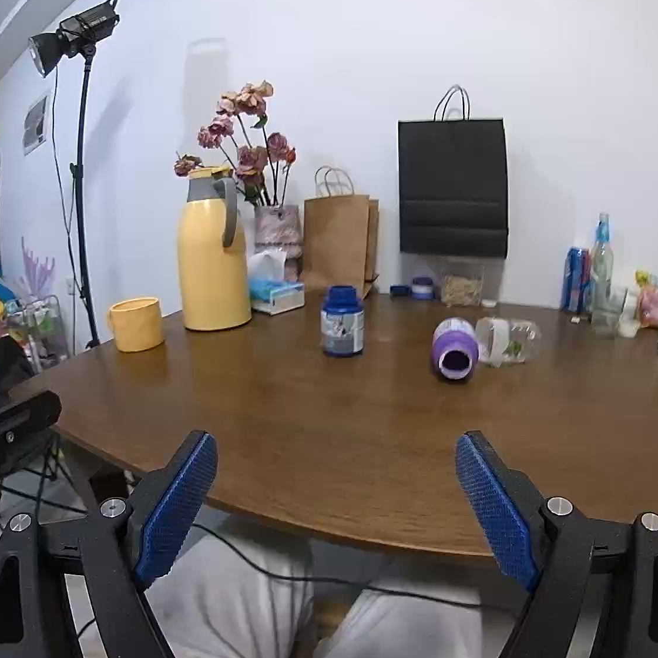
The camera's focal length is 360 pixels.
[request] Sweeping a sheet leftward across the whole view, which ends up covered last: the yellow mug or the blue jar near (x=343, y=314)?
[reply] the yellow mug
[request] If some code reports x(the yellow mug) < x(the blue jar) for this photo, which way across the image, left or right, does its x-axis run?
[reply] right
